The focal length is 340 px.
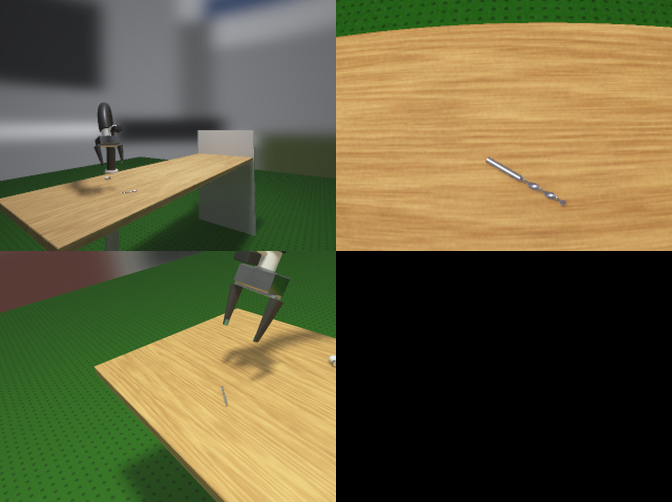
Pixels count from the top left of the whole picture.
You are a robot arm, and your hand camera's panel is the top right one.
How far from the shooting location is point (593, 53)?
33.9 centimetres

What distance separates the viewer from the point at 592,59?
13.24 inches

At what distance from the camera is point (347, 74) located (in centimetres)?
35.2

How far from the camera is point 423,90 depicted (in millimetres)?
334

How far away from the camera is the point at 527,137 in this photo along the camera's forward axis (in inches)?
12.00
